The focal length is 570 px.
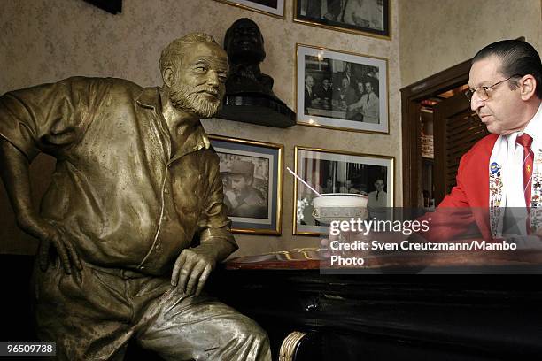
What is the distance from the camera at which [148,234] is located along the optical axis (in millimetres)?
2074

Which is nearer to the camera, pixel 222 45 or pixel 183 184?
pixel 183 184

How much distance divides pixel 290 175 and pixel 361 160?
0.64 m

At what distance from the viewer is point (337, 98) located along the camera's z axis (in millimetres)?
4512

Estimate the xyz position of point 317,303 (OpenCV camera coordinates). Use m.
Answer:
(0.15, 0.39, 1.84)

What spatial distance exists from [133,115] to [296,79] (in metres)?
2.33

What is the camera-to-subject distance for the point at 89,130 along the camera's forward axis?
2.14 m

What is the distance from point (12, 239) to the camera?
2.95 meters

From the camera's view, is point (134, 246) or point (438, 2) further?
point (438, 2)

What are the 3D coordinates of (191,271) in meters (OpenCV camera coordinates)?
(-0.28, 0.32, 2.03)

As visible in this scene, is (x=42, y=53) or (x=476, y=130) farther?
(x=476, y=130)

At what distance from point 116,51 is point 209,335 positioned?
2.21 meters

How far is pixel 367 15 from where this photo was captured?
186 inches

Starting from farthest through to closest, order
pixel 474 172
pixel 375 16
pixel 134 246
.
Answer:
pixel 375 16 → pixel 474 172 → pixel 134 246

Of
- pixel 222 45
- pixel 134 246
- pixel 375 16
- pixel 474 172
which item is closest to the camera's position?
pixel 134 246

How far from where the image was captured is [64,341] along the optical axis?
200 centimetres

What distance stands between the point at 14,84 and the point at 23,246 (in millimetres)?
845

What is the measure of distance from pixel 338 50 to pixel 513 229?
247cm

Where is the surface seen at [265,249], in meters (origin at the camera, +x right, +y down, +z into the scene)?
(-0.04, 0.48, 4.05)

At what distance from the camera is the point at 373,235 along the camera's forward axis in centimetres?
177

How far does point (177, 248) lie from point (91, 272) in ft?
1.04

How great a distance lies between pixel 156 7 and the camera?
3.82 m

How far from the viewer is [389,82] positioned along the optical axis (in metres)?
4.73
